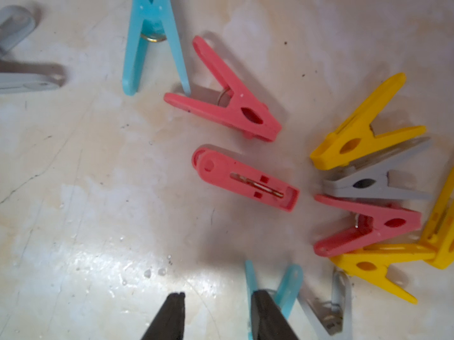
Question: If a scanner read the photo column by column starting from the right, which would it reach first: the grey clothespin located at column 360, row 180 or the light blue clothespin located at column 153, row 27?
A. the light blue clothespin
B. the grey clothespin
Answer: B

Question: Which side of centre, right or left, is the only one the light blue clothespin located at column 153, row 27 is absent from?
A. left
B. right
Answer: B

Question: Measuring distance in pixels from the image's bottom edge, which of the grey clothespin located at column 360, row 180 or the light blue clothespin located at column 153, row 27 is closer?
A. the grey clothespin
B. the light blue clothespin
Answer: A

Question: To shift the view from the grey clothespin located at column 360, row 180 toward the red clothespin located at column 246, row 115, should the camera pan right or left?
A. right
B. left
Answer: B

